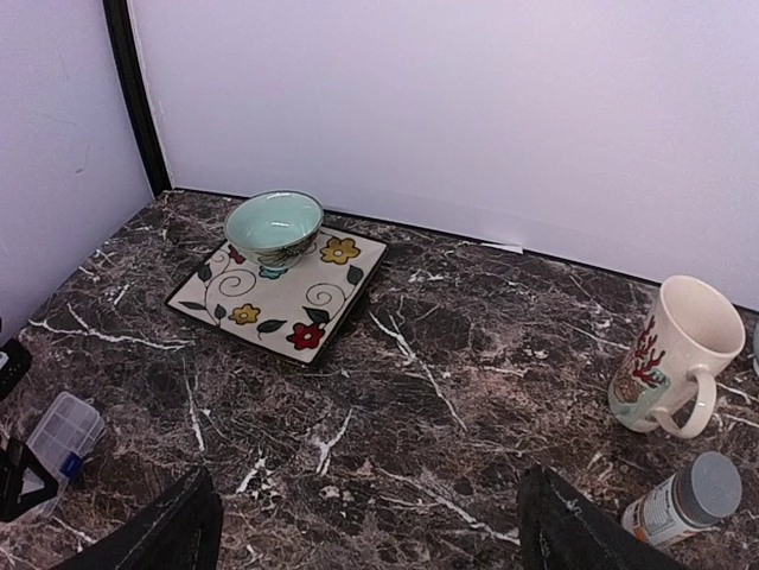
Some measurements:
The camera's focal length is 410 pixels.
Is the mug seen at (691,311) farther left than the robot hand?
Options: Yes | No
No
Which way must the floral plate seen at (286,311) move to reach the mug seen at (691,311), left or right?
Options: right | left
right
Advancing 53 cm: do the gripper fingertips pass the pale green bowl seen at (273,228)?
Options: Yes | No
Yes
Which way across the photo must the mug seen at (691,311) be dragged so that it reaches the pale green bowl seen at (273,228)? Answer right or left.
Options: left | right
left
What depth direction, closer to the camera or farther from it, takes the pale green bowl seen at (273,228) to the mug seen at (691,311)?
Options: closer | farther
closer
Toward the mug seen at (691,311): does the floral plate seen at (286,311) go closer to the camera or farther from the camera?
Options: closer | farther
closer
